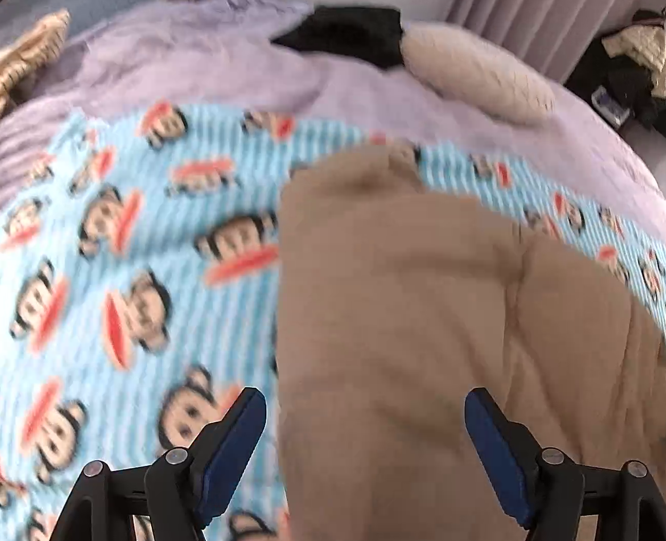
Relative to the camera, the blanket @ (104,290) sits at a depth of 22.5 centimetres.
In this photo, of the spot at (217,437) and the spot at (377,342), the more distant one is the spot at (377,342).
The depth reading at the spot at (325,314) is 16.5 centimetres.
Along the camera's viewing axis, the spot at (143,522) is 13.6 centimetres out.
